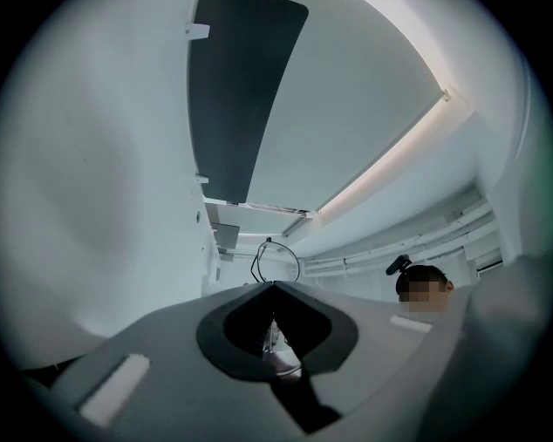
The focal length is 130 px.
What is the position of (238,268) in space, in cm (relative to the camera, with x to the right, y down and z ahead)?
(-56.8, 72.2, 186.5)

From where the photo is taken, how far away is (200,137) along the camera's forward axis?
360 mm

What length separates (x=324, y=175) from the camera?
77.4 cm

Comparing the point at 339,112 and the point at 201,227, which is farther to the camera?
the point at 201,227

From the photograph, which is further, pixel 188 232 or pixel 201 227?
pixel 201 227

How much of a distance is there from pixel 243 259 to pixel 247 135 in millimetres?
1827

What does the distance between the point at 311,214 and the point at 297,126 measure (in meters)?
0.876

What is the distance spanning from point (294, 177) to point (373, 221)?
866 millimetres

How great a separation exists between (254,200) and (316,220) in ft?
2.034

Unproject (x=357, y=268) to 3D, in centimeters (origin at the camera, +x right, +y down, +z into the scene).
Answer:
(107.2, 63.2, 153.8)

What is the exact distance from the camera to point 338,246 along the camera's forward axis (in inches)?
65.36

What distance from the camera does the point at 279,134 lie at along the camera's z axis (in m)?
0.534

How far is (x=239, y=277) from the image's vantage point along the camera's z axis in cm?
183.1

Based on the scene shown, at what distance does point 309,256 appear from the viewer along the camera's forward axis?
203.1 centimetres

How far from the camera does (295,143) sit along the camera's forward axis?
1.895 feet

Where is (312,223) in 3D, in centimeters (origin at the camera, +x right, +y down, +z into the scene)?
(35.7, 2.6, 126.7)

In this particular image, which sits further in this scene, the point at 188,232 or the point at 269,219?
the point at 269,219

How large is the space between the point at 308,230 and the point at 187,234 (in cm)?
106.5

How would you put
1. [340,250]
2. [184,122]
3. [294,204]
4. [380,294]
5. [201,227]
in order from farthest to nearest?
[340,250]
[380,294]
[294,204]
[201,227]
[184,122]

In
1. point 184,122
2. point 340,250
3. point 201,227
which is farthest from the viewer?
point 340,250

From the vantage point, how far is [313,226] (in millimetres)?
1246

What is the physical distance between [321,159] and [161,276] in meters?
0.873

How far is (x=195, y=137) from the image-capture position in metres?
0.357
